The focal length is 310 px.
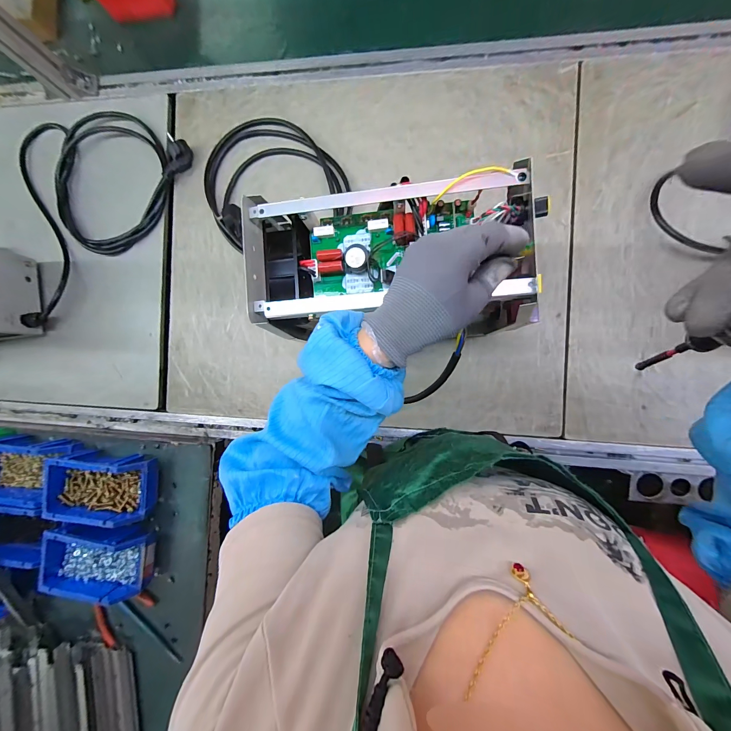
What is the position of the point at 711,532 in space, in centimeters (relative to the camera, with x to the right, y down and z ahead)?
(27.3, 13.2, 24.3)

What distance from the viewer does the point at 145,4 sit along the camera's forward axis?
0.56 meters

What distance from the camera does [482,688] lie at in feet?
0.48

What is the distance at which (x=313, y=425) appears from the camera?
0.845 ft

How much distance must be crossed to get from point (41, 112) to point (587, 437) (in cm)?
117.7

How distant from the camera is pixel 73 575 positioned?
53.7 cm

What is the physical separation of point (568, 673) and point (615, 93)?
2.374 ft

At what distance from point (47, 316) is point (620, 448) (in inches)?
41.17

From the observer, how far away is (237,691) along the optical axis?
153mm

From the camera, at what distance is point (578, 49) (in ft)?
1.62

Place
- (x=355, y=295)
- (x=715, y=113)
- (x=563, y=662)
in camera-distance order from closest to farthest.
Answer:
(x=563, y=662)
(x=355, y=295)
(x=715, y=113)

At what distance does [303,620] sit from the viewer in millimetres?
178

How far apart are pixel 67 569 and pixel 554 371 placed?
89.2cm

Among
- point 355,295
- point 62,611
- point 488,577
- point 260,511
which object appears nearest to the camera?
point 488,577

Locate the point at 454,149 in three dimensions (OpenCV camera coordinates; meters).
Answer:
(0.147, -0.359, 0.511)

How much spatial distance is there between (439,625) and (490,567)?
4.9cm

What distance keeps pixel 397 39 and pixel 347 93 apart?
17.3 cm

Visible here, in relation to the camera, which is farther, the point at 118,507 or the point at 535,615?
the point at 118,507

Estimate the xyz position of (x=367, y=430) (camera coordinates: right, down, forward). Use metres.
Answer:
(0.002, 0.061, 0.289)

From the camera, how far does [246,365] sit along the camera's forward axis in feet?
1.85

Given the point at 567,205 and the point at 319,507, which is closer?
the point at 319,507

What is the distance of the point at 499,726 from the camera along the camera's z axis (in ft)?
0.45

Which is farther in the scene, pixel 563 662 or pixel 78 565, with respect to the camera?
pixel 78 565
